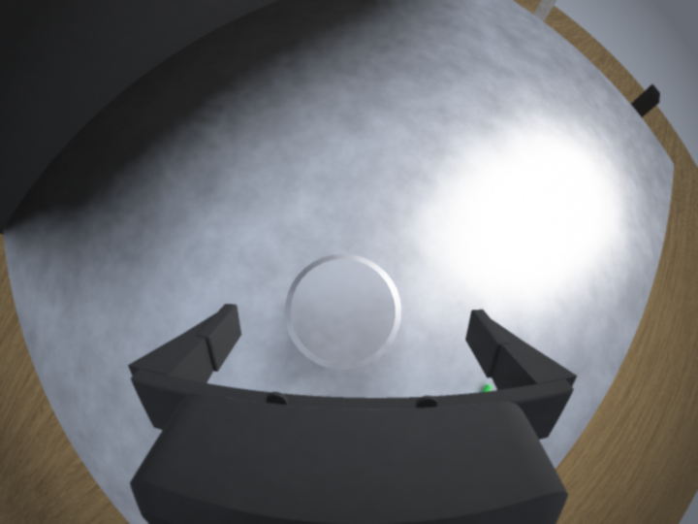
A string stretched from the can seen at <342, 311> to the spot at <587, 278> would measure 0.355 m.
Measured from the camera, the farther of the can seen at <342, 311> and the spot at <331, 123> is the spot at <331, 123>.
From where the picture was taken, the spot at <338, 173> is about 0.313 m away.
Measured from the camera, the spot at <587, 278> is 0.303 m away.
